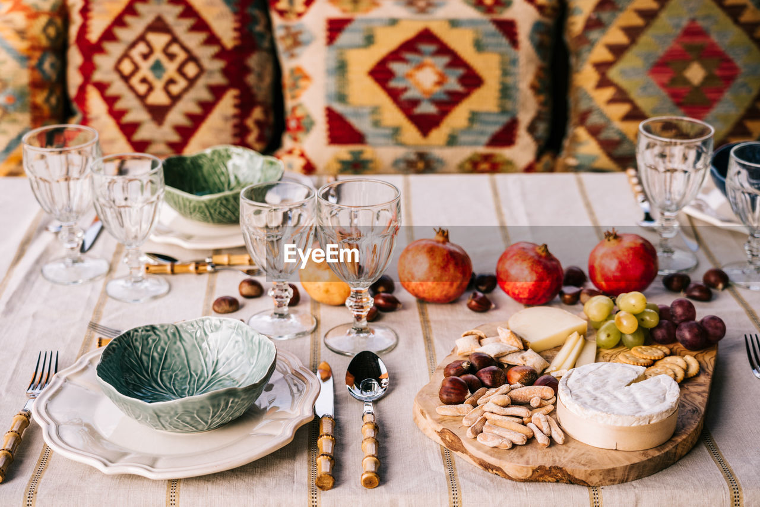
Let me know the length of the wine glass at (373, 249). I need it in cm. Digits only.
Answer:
19
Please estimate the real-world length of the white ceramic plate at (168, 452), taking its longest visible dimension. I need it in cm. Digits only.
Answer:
25
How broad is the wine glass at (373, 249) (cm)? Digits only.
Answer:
7
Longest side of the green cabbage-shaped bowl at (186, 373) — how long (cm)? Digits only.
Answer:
18
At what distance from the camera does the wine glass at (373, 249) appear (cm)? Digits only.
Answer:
117
